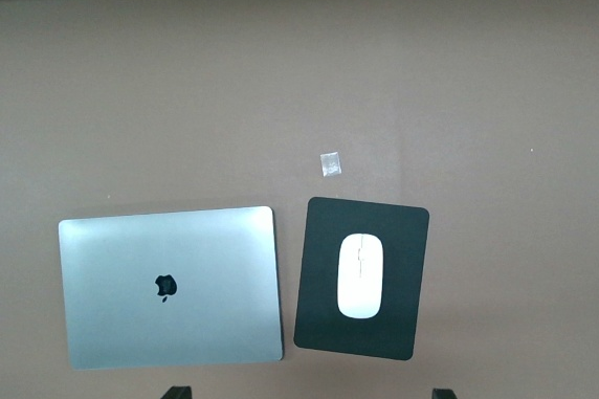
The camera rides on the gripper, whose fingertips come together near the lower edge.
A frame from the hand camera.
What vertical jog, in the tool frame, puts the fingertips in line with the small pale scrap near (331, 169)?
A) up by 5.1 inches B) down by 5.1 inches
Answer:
A)
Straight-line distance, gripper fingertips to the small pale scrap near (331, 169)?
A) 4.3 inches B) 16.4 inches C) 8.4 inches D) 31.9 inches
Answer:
B)
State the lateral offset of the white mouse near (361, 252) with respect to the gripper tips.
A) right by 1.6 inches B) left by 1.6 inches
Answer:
A)
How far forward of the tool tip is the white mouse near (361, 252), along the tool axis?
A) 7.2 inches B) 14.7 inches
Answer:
B)
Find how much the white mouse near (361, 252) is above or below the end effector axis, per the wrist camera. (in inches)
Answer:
Up by 0.7 inches.
